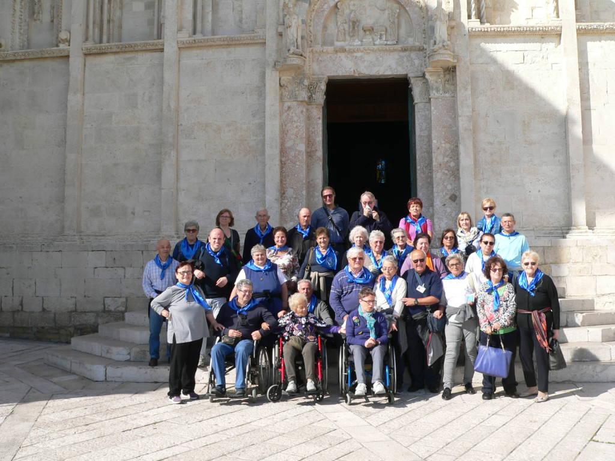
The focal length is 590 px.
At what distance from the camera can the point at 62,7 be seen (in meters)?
11.5

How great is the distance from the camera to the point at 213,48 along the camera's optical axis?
1102 cm

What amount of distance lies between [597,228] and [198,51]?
7.87 m

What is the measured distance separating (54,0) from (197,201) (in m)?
5.15

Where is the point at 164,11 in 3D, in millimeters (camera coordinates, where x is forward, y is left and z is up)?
(11125, 2711, 4161)

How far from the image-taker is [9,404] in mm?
6418

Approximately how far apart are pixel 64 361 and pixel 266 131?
16.7ft

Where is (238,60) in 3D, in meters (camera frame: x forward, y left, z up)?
(10.91, 1.28, 3.16)

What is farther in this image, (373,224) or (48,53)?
(48,53)

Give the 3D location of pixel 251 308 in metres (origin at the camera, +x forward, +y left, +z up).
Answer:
(6.63, 0.63, -0.88)

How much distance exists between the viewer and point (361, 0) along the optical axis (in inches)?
429

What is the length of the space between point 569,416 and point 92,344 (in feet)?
20.8

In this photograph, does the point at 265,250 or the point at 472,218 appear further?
the point at 472,218

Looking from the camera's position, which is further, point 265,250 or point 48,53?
point 48,53

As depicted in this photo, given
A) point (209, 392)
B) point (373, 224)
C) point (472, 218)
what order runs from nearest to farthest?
point (209, 392) → point (373, 224) → point (472, 218)

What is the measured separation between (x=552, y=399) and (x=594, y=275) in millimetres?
4175

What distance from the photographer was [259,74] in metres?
10.8

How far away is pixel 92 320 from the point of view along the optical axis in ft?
34.9

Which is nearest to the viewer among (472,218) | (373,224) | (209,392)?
(209,392)

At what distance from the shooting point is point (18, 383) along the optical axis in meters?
7.44

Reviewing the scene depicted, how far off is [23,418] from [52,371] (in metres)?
2.44

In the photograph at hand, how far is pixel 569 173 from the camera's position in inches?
400

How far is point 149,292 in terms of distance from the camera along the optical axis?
7520 mm
